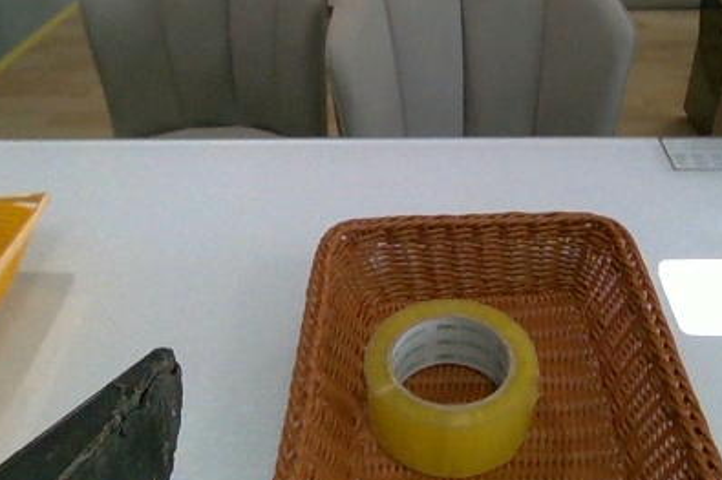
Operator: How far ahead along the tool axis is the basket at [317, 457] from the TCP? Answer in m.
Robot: Around 0.219 meters.
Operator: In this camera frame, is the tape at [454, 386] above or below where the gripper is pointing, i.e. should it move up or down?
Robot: Down.
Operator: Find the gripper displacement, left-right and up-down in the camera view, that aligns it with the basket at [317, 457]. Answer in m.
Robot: Left 0.070 meters, down 0.270 meters.
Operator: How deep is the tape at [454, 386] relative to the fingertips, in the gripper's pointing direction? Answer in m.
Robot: Around 0.309 meters.
